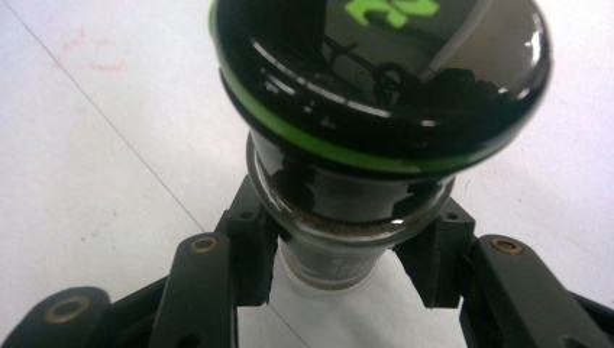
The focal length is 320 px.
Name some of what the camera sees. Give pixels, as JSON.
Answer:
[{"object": "glass jar", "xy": [377, 71]}]

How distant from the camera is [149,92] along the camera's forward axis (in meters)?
0.183

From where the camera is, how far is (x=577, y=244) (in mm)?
134

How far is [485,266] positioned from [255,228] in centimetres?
5.0

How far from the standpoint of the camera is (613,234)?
13.5 cm

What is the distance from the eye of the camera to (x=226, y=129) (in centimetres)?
16.8

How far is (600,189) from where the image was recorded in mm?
145

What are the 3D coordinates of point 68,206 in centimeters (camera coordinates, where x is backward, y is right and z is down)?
(-14.9, -11.3, 1.6)

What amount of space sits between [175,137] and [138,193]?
3.5 cm

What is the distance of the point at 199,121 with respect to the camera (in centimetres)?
17.2

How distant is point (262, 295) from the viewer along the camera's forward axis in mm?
78

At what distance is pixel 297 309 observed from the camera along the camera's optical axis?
0.125 meters

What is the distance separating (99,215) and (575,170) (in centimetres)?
22.8

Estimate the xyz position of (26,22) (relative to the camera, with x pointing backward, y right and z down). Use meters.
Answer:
(-0.216, -0.192, -0.104)

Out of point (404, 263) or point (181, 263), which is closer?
point (181, 263)

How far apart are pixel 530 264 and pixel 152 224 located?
14.1 cm

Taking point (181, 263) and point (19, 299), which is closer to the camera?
point (181, 263)

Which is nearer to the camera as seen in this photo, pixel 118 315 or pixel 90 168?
pixel 118 315
